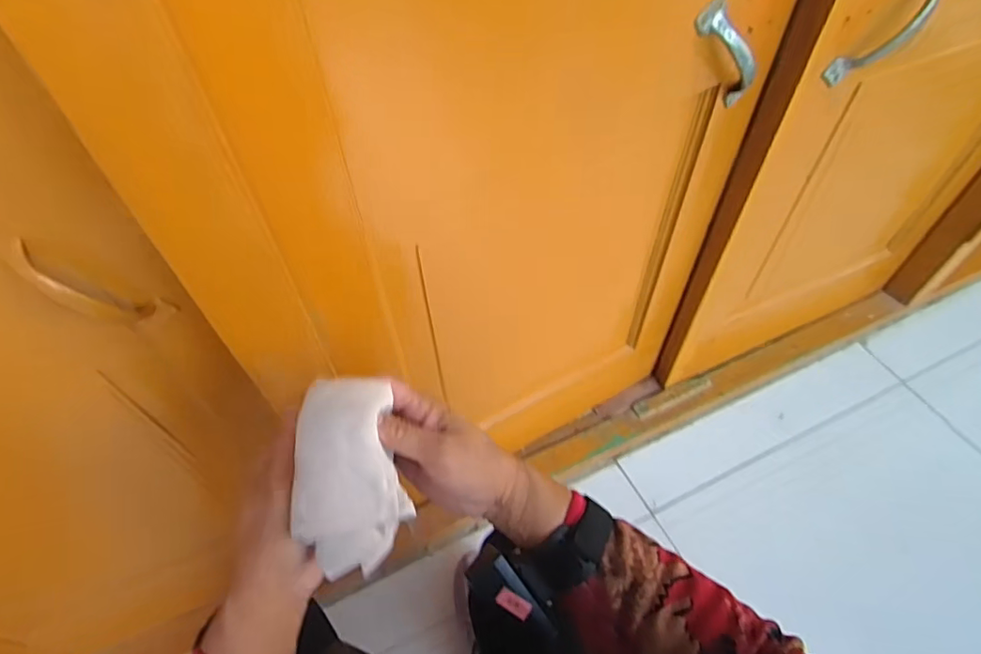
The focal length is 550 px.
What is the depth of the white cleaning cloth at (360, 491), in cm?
34.8
